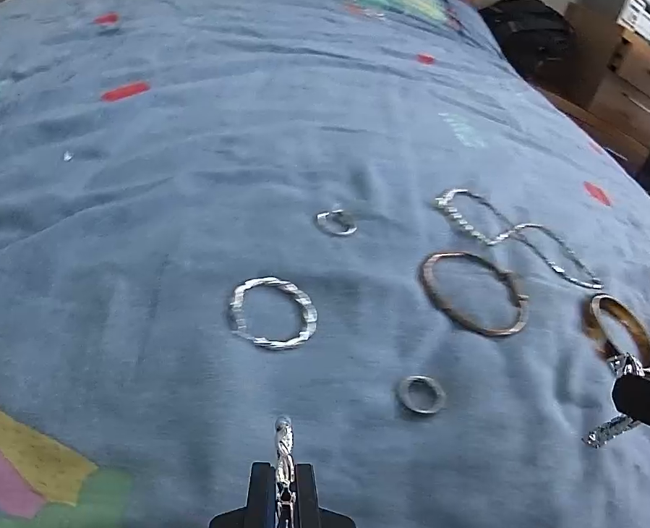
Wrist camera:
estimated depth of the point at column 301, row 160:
315 mm
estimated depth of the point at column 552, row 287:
289 mm
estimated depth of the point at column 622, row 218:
472 mm
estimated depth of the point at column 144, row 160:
276 mm
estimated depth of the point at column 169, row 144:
297 mm
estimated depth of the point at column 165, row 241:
223 mm
